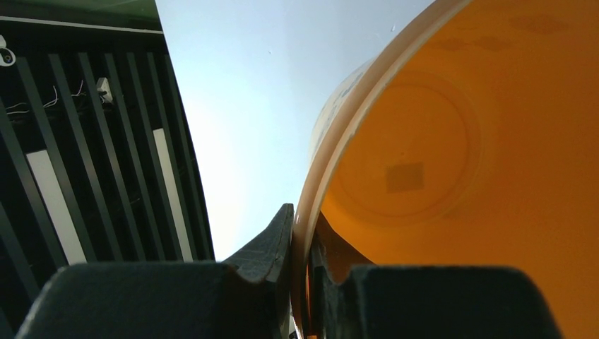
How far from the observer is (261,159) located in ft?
3.06

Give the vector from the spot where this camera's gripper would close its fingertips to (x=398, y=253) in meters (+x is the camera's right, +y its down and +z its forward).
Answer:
(0.062, 0.033, 0.045)

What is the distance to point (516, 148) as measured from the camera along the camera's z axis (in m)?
0.17

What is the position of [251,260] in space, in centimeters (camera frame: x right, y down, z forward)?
(-1.3, 2.3, 8.0)

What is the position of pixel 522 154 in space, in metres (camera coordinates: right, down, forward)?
(0.126, -0.011, 0.174)

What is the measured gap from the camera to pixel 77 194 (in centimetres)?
174.6

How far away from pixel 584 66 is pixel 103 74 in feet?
7.36

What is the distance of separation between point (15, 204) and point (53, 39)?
84.2 centimetres

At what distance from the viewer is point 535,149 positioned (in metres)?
0.17

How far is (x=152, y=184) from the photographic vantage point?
219.9 centimetres

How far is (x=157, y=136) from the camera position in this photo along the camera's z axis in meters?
2.20

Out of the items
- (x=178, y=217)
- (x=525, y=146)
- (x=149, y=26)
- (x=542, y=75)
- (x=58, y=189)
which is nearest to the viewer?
(x=542, y=75)

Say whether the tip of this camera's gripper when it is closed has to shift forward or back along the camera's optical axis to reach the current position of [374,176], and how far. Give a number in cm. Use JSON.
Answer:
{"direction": "forward", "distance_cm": 4.5}

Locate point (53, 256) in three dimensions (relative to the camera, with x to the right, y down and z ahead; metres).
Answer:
(-1.342, 0.450, 1.626)

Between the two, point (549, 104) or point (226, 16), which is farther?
point (226, 16)

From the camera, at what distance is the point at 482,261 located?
18.7 centimetres

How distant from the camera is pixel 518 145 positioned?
174mm

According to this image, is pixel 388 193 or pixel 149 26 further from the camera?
pixel 149 26

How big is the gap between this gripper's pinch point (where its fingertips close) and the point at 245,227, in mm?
960

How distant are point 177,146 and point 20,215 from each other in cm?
106.0

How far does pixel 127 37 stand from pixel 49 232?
1.22 m

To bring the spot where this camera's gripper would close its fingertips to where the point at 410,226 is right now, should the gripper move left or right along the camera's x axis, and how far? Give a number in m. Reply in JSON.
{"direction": "right", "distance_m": 0.072}

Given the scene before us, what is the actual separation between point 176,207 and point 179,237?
245 mm

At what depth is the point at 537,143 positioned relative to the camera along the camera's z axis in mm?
168

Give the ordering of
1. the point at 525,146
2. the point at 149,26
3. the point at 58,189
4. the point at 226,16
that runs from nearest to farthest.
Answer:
1. the point at 525,146
2. the point at 226,16
3. the point at 58,189
4. the point at 149,26

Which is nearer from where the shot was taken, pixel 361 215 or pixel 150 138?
pixel 361 215

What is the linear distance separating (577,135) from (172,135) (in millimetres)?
2457
